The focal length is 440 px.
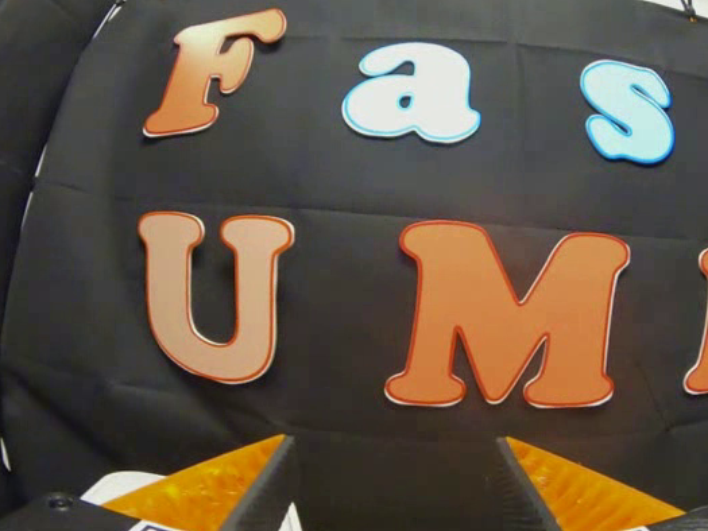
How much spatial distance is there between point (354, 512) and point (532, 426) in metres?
0.363

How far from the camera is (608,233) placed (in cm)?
61.4

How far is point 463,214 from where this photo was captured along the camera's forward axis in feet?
2.140

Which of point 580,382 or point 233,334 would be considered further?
point 233,334

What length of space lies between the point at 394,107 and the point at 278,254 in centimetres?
36.2

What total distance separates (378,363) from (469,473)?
280mm

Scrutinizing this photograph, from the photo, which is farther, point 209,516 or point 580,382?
point 580,382

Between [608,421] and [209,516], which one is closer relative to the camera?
[209,516]

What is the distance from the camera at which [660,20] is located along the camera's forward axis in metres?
0.618

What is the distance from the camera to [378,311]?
66.1 centimetres

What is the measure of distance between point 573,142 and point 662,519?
0.713 metres

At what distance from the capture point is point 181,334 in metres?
0.703

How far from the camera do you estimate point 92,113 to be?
777 mm

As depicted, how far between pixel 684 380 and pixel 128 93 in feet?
4.211

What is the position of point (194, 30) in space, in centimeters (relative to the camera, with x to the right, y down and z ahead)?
(-39.6, -62.0, 83.2)

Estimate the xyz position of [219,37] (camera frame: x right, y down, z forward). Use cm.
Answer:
(-32.3, -58.1, 82.2)

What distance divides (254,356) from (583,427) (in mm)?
557

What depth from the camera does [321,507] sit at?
2.203 ft

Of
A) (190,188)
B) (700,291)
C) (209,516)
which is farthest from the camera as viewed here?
(190,188)

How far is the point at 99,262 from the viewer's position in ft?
2.392

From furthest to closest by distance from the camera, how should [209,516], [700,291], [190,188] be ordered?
1. [190,188]
2. [700,291]
3. [209,516]

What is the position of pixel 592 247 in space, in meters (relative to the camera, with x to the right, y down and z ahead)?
(0.375, -0.028, 0.605)

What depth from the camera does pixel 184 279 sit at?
0.708 metres
